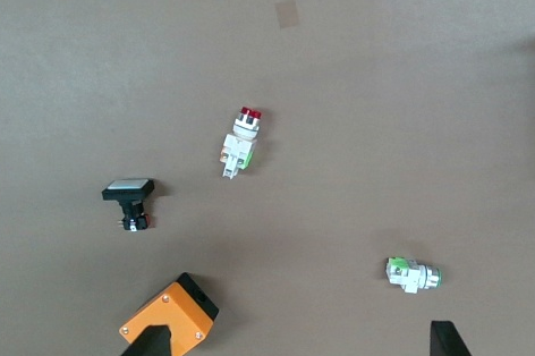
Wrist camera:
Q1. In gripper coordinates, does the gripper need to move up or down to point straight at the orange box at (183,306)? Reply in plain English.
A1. In the gripper frame, the vertical direction toward the orange box at (183,306) is down.

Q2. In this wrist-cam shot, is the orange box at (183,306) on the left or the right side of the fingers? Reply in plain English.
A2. Aligning the TCP with the orange box at (183,306) requires a shift to the left.

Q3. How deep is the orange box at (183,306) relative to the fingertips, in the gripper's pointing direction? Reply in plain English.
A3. Along the tool axis, the orange box at (183,306) sits beyond the tool tip by 0.338 m.

